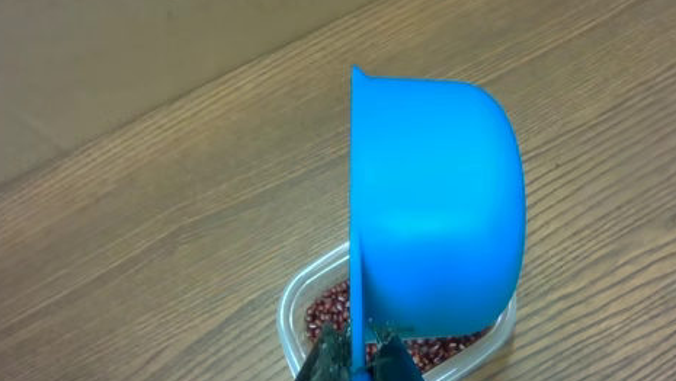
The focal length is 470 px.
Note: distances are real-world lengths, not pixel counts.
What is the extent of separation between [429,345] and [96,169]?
0.396 meters

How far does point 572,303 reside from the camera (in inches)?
14.46

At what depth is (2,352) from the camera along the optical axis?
1.473 feet

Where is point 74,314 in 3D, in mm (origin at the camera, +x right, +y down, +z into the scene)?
(-241, 114, 451)

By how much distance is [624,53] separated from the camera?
0.456 meters

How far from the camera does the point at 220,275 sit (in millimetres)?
439

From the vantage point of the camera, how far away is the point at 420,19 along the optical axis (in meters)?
0.525

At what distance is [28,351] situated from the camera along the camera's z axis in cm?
44.5

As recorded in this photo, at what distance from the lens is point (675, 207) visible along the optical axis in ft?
1.254

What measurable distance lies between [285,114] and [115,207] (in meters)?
0.196

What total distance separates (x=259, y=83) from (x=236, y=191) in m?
0.131

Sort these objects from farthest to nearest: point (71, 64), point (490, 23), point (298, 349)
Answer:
point (490, 23) → point (71, 64) → point (298, 349)

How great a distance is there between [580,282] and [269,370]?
265 millimetres

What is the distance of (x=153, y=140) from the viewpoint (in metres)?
0.522

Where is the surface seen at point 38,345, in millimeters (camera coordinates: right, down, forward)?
(-269, 140, 445)

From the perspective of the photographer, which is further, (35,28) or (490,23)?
(490,23)

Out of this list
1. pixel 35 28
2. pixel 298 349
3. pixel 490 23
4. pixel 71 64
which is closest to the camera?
pixel 298 349

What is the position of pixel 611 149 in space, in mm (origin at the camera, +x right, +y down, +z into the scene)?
(252, -38, 416)

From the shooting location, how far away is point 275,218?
1.485ft

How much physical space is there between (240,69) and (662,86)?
1.445 ft

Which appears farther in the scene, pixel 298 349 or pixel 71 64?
pixel 71 64

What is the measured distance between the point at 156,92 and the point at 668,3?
0.559 metres

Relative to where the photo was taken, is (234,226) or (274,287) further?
(234,226)
